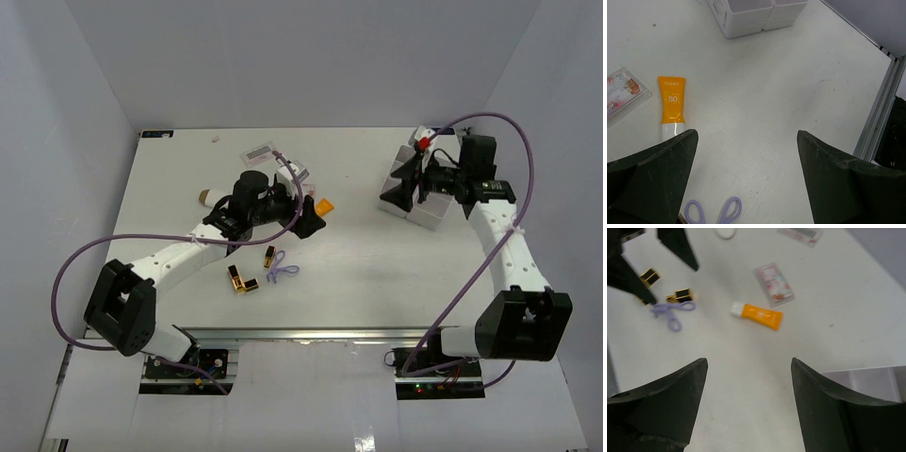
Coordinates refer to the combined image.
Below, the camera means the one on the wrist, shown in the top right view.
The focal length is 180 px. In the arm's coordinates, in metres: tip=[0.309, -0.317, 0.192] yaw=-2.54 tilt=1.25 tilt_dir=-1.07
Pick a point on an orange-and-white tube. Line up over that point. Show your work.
Orange-and-white tube: at (673, 105)
Spot straight below the gripper: (719, 157)
Error right in the picture ≈ -0.083 m
Error up in the picture ≈ 0.077 m
Picture right, in the arm's axes = (cos(yaw), sin(yaw)) = (cos(-2.54), sin(-2.54)) = (-0.824, -0.566)
Picture up, in the arm's axes = (-sin(yaw), cos(yaw)) = (0.566, -0.824)
Move = error right · picture right + error up · picture up = -0.083 · (-0.824, -0.566) + 0.077 · (0.566, -0.824) = (0.112, -0.016) m
Goal = tip + move = (0.309, -0.317) + (0.112, -0.016) = (0.421, -0.333) m
Length of the move = √(0.112² + (-0.016)²) = 0.113 m
Already lined up (within 0.02 m)? 0.113 ≥ 0.02, so no
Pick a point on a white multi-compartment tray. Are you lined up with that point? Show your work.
White multi-compartment tray: at (752, 16)
Spot straight below the gripper: (719, 157)
Error right in the picture ≈ 0.038 m
Error up in the picture ≈ 0.262 m
Picture right, in the arm's axes = (cos(yaw), sin(yaw)) = (cos(-2.54), sin(-2.54)) = (-0.824, -0.566)
Picture up, in the arm's axes = (-sin(yaw), cos(yaw)) = (0.566, -0.824)
Move = error right · picture right + error up · picture up = 0.038 · (-0.824, -0.566) + 0.262 · (0.566, -0.824) = (0.117, -0.237) m
Goal = tip + move = (0.309, -0.317) + (0.117, -0.237) = (0.426, -0.554) m
Length of the move = √(0.117² + (-0.237)²) = 0.264 m
Lined up (within 0.02 m)? 0.264 ≥ 0.02, so no
